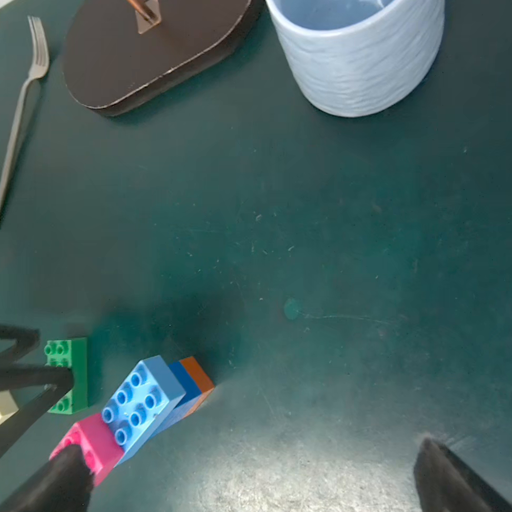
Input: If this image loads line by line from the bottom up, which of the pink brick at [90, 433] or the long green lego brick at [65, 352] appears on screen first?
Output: The pink brick
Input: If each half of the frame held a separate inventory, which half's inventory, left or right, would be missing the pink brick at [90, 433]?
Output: Right
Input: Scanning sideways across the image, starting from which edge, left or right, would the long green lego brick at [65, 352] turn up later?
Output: Right
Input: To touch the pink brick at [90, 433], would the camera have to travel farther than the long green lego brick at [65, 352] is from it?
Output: No
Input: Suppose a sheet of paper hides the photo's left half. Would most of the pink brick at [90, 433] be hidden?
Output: Yes
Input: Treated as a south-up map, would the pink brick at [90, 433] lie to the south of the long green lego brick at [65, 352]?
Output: No
